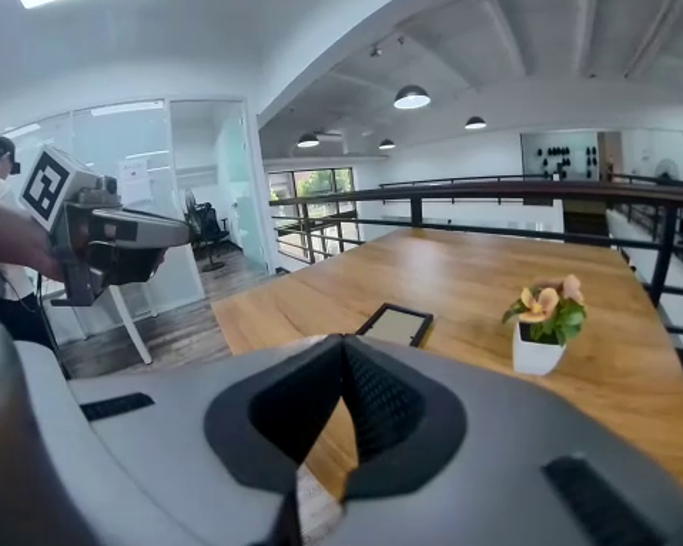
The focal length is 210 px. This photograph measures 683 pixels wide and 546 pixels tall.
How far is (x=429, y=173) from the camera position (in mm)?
5481

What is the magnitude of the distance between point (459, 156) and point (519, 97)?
2125mm

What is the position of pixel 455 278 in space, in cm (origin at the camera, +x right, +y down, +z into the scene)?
(31.1, 2.3, 55.4)

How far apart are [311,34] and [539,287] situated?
2246mm

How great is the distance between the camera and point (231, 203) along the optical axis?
3.245m

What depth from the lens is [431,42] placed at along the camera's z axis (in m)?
2.059

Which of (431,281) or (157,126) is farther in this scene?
(157,126)

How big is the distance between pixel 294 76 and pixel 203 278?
116.69 inches

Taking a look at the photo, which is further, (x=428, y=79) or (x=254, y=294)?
(x=428, y=79)

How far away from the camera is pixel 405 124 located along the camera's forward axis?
485.3 cm

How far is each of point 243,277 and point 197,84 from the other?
2535mm

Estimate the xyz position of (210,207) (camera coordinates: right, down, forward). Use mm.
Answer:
(-2680, -1244, 3816)

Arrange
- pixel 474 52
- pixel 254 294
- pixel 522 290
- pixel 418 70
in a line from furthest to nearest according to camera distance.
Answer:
pixel 418 70 > pixel 474 52 > pixel 254 294 > pixel 522 290

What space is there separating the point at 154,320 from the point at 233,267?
1.596 m

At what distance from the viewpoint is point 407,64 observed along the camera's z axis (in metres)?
2.709

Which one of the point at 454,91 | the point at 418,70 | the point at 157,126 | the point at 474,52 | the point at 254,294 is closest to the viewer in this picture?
the point at 254,294

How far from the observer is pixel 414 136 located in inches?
198.18

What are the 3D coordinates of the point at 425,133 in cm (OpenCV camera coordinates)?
(232.0, -370.0, 479.1)

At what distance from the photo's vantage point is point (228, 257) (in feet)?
12.854

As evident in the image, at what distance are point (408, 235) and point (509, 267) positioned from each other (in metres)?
0.509

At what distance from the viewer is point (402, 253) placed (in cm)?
79.8

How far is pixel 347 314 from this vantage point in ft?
1.605

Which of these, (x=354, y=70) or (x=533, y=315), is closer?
(x=533, y=315)
